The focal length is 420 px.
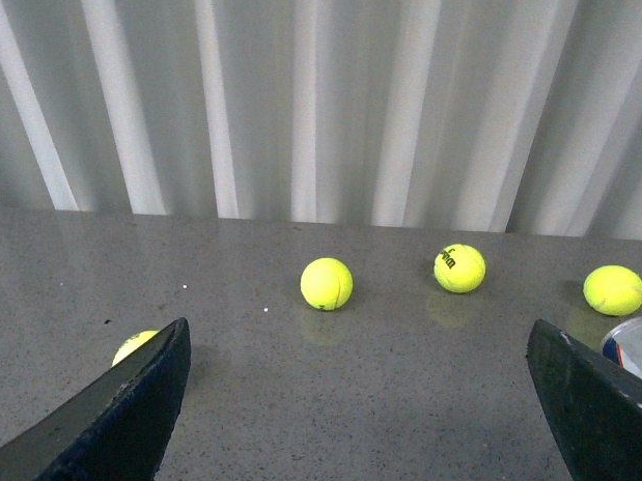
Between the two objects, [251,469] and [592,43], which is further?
[592,43]

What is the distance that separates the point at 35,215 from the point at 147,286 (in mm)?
341

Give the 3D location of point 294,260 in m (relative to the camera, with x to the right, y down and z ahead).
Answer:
(-0.042, 0.032, 0.645)

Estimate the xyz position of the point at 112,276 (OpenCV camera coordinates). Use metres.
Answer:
(-0.297, 0.051, 0.584)

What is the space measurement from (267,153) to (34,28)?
0.379 metres

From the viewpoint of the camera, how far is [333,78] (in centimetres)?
62.8

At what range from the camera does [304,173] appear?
0.701m

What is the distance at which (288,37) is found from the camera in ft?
1.989

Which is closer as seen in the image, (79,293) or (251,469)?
(251,469)

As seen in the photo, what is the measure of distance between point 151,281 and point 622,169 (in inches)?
30.42

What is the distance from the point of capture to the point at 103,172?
29.42 inches

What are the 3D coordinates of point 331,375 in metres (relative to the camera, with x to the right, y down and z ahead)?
(0.011, 0.147, 0.445)

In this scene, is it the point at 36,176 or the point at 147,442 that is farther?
the point at 36,176

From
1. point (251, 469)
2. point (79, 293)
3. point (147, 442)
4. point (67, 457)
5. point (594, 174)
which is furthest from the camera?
point (594, 174)

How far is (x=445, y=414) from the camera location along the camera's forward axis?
0.407 m

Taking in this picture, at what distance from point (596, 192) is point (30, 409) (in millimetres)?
837

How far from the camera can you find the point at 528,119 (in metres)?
0.644

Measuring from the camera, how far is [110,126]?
0.690 metres

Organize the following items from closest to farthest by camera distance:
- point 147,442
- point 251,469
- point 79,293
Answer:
1. point 147,442
2. point 251,469
3. point 79,293

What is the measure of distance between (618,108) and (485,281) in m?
0.329

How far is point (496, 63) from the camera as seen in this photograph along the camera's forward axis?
621mm

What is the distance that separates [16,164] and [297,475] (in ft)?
2.386

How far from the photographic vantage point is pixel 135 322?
0.502 m
